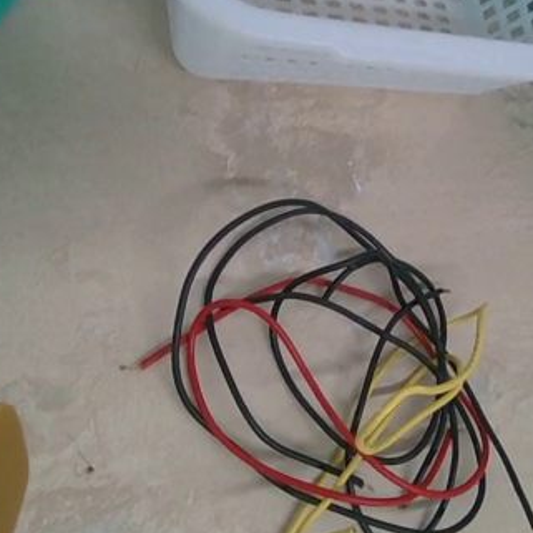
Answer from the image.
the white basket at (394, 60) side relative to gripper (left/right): right
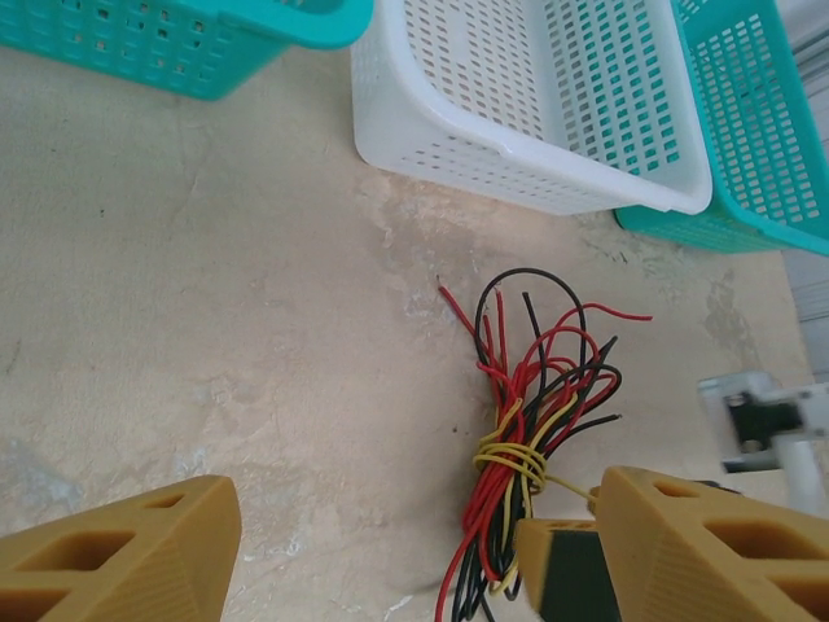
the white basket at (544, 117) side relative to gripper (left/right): right
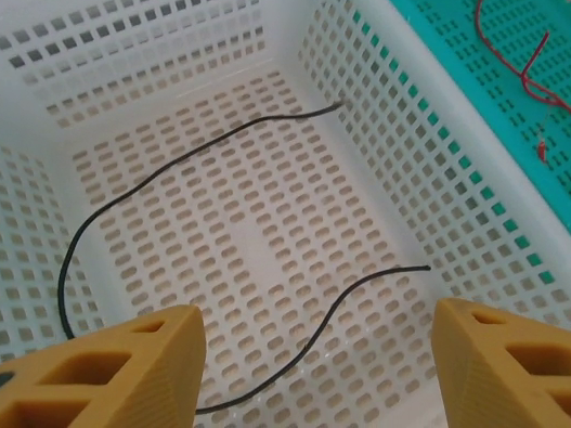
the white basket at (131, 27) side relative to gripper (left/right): left
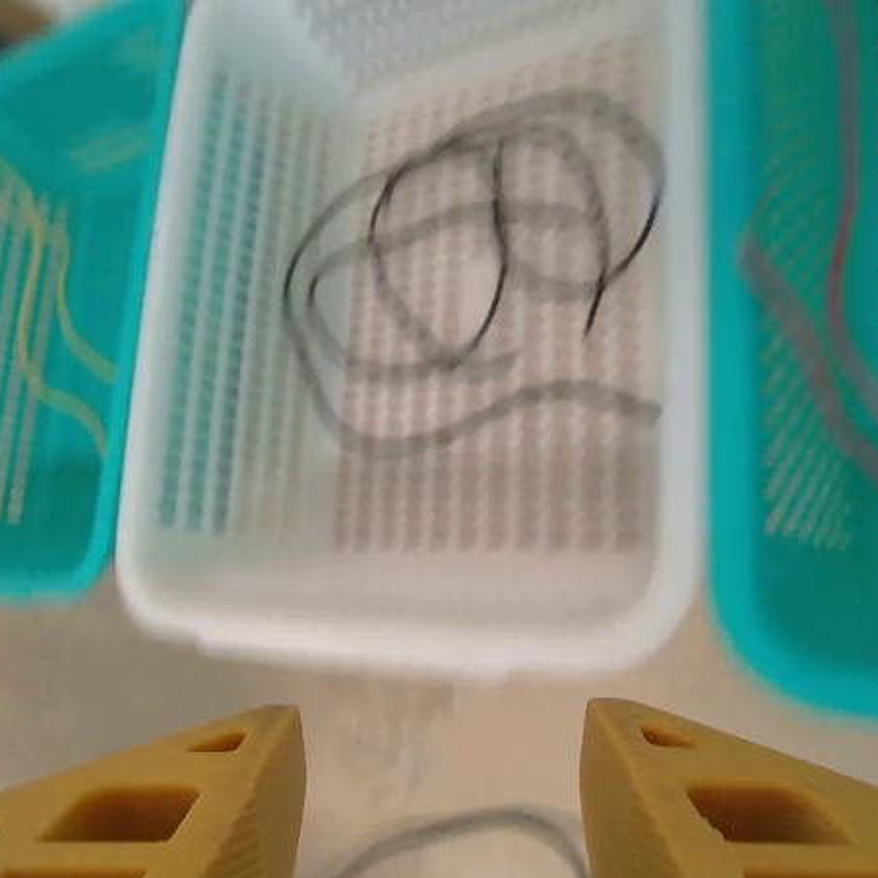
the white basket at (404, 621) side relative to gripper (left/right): left
